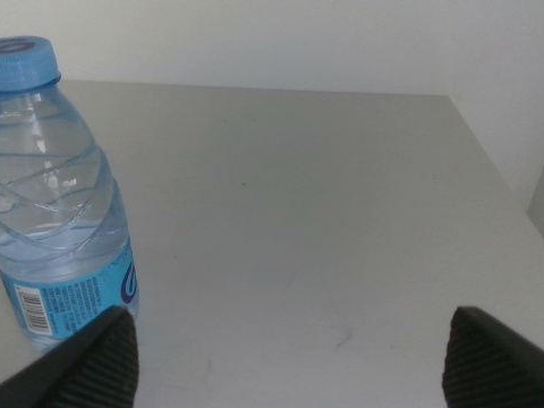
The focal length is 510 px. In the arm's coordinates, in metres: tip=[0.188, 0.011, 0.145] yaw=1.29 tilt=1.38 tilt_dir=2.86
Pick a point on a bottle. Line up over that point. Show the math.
Bottle: at (49, 197)
Going straight down, the gripper lands: below the picture
Offset right in the picture ~ -0.100 m
Offset up in the picture ~ 0.106 m
Picture right, in the arm's axes = (cos(yaw), sin(yaw)) = (cos(1.29), sin(1.29)) = (0.277, 0.961)
Picture up, in the arm's axes = (-sin(yaw), cos(yaw)) = (-0.961, 0.277)
Move = offset right * picture right + offset up * picture up = -0.100 * (0.277, 0.961) + 0.106 * (-0.961, 0.277) = (-0.130, -0.067) m
Goal = tip + move = (0.188, 0.011) + (-0.130, -0.067) = (0.058, -0.056) m
Distance to move = sqrt((-0.130)**2 + (-0.067)**2) = 0.146 m
Lined up before the move (within 0.02 m)? 0.146 >= 0.02, so no
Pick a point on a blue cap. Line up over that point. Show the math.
Blue cap: at (14, 60)
Going straight down, the gripper lands: below the picture
Offset right in the picture ~ -0.107 m
Offset up in the picture ~ 0.115 m
Picture right, in the arm's axes = (cos(yaw), sin(yaw)) = (cos(1.29), sin(1.29)) = (0.277, 0.961)
Picture up, in the arm's axes = (-sin(yaw), cos(yaw)) = (-0.961, 0.277)
Move = offset right * picture right + offset up * picture up = -0.107 * (0.277, 0.961) + 0.115 * (-0.961, 0.277) = (-0.140, -0.071) m
Goal = tip + move = (0.188, 0.011) + (-0.140, -0.071) = (0.048, -0.060) m
Distance to move = sqrt((-0.140)**2 + (-0.071)**2) = 0.157 m
Lined up before the move (within 0.02 m)? 0.157 >= 0.02, so no
